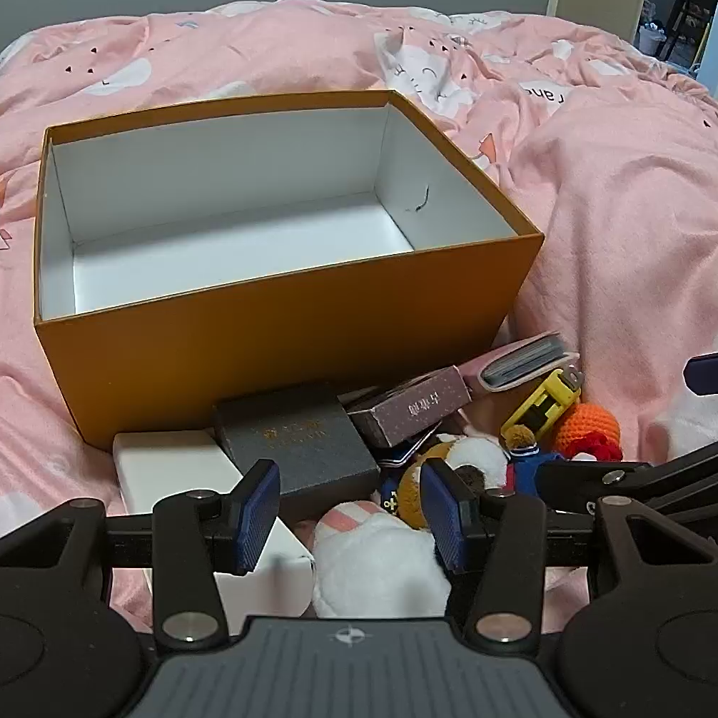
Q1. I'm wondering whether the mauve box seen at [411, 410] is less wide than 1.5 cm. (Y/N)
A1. N

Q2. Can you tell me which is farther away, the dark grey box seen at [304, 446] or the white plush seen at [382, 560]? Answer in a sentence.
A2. From the camera's viewpoint, the farther of the dark grey box seen at [304, 446] and the white plush seen at [382, 560] is the dark grey box.

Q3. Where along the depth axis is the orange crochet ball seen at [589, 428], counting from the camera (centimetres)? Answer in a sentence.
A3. The orange crochet ball seen at [589, 428] sits 26.9 cm from the camera.

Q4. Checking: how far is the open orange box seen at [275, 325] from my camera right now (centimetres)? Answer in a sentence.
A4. The z-distance from the camera to the open orange box seen at [275, 325] is 28.1 cm.

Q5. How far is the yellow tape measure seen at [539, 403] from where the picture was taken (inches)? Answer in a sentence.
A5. Along the camera's viewing axis, the yellow tape measure seen at [539, 403] is 10.9 in out.

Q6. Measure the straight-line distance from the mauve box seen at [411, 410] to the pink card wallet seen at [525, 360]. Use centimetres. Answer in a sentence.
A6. Measured point to point, the mauve box seen at [411, 410] and the pink card wallet seen at [525, 360] are 7.4 cm apart.

